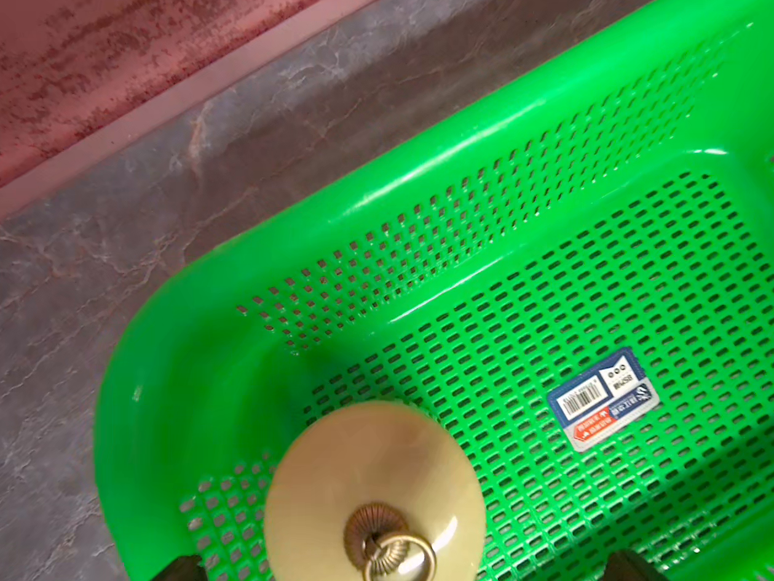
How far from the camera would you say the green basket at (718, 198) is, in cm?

Around 24.6cm.

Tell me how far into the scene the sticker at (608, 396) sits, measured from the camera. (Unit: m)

It's roughly 0.234m from the lens.

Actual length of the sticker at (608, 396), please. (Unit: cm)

I make the sticker at (608, 396) about 5.5cm.

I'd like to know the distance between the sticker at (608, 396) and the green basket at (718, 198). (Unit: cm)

I get 13.0cm.

